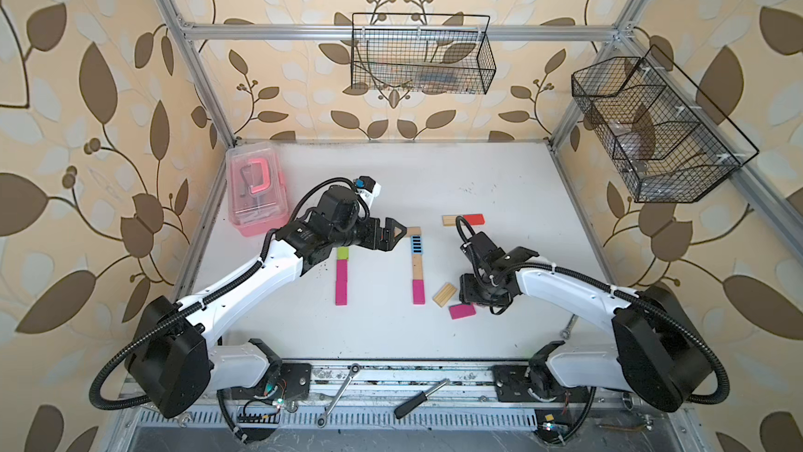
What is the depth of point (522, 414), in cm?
72.0
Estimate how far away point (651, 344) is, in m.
0.423
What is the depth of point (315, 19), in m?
0.925
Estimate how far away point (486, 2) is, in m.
0.884
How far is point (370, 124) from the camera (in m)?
1.211
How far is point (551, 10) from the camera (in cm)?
90.4
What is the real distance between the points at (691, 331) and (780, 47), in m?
0.528
